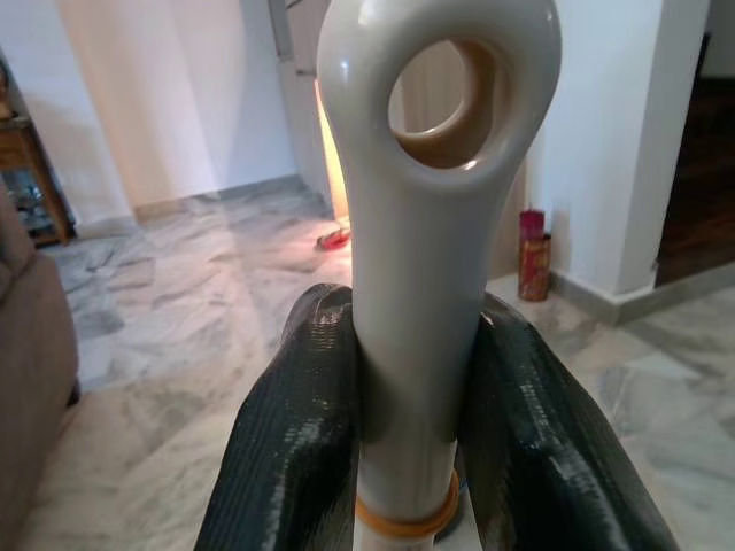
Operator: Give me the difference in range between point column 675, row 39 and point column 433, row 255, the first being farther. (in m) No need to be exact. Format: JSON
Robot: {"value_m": 0.96}
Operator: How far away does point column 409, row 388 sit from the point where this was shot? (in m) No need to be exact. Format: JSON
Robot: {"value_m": 0.07}
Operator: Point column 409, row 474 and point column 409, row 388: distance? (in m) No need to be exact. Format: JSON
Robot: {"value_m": 0.02}
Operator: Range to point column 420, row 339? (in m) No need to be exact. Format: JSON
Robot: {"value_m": 0.07}
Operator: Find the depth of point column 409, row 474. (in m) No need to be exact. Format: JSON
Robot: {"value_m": 0.09}
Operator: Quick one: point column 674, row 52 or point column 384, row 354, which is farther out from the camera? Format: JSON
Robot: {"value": "point column 674, row 52"}
